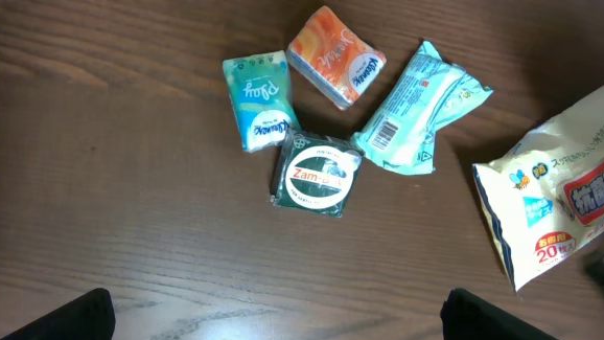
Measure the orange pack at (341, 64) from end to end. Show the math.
Real span ~ 7.2 cm
Edge pixels: (302, 30), (367, 86)
Apparent span = sqrt((367 - 302)**2 + (86 - 30)**2) = 86 px
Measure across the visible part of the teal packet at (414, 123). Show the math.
Real span ~ 10.7 cm
Edge pixels: (382, 166), (458, 66)
Apparent span = sqrt((458 - 382)**2 + (166 - 66)**2) = 126 px
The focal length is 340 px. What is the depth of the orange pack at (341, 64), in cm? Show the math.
Depth = focal length * real span / apparent span = 340 * 7.2 / 86 = 28.5 cm
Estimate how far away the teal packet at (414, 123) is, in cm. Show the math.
Depth = focal length * real span / apparent span = 340 * 10.7 / 126 = 28.9 cm
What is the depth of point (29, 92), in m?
0.283
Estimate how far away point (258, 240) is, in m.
0.308
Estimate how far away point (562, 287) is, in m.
0.349
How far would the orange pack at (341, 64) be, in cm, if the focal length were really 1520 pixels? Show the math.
Depth = focal length * real span / apparent span = 1520 * 7.2 / 86 = 127.3 cm
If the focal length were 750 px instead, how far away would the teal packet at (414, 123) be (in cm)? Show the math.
Depth = focal length * real span / apparent span = 750 * 10.7 / 126 = 63.7 cm
